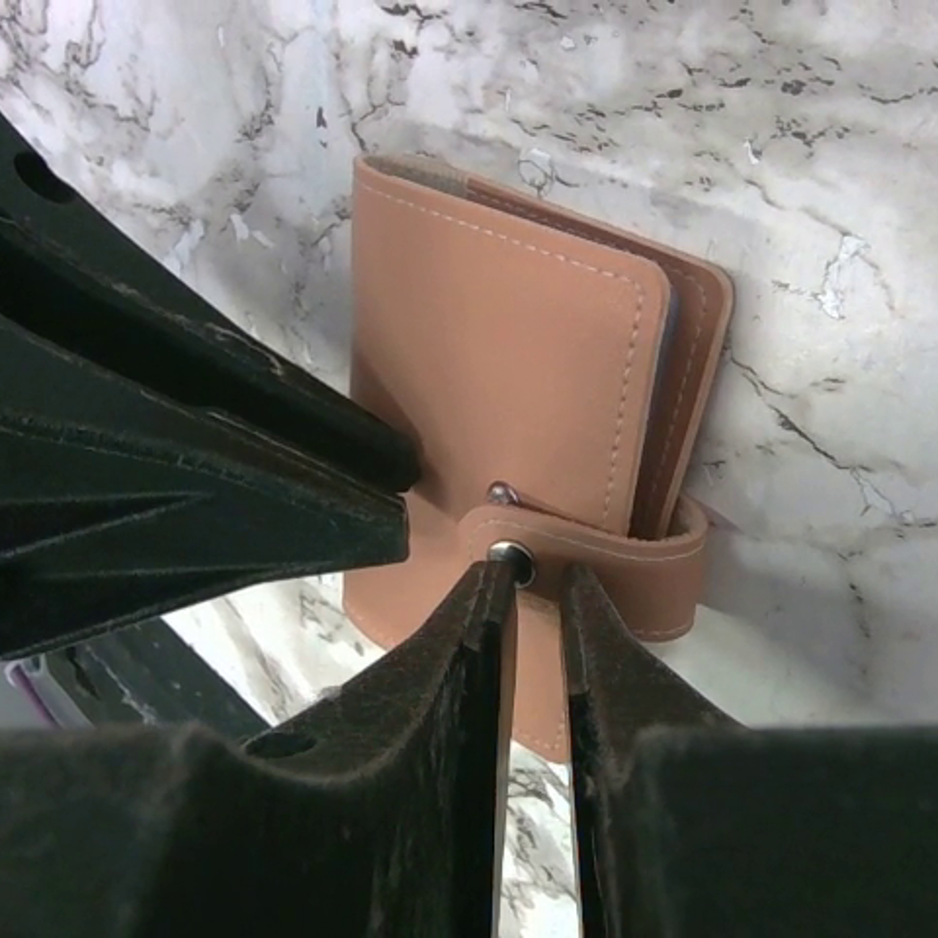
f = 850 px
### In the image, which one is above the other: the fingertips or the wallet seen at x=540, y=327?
the wallet seen at x=540, y=327

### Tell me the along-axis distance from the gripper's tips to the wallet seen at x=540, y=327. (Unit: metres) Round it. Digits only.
0.03

